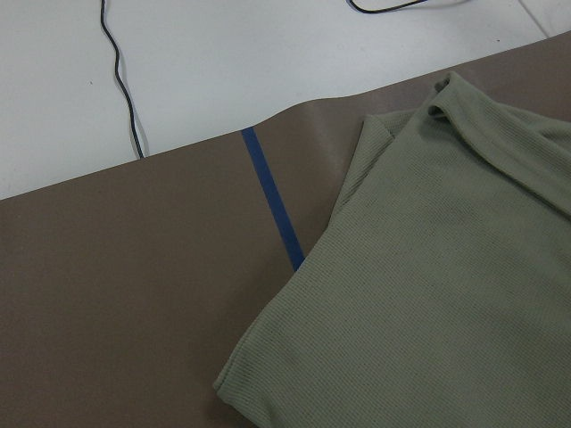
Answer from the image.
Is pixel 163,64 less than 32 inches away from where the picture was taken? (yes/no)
yes
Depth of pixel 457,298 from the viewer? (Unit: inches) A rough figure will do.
11
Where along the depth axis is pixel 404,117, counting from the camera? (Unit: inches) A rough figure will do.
13
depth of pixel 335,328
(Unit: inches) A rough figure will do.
11
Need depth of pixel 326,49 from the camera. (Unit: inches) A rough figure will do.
20
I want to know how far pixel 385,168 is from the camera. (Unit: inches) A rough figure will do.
13
